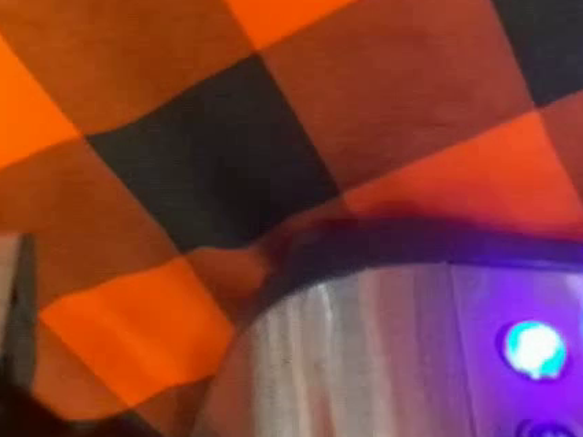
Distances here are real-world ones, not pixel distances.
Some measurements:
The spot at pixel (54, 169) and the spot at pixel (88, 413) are 80 mm apart.
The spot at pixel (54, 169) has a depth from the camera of 202 mm.
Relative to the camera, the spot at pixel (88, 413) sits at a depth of 256 mm.
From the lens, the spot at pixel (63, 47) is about 182 mm away.
